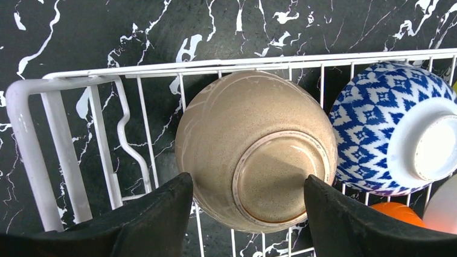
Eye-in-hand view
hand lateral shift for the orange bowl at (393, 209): Right 5.5 inches
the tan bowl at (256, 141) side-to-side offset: Right 0.2 inches
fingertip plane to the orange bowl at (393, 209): 1.2 inches
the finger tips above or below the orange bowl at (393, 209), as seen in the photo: Above
